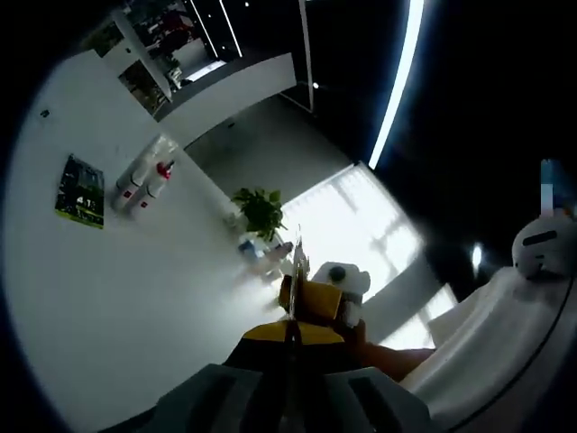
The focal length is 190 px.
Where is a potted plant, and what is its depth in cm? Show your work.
Pixel: (259, 205)
Endpoints: (256, 188), (259, 236)
Size in the image = sqrt((259 - 256)**2 + (236 - 188)**2) = 48 px
True size ~ 31.1 cm
Distance = focal length * true size / size in the image = 190 * 31.1 / 48 = 123.1 cm
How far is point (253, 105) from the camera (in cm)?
309.2
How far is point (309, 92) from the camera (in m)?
2.443
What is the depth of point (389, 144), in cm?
225.3
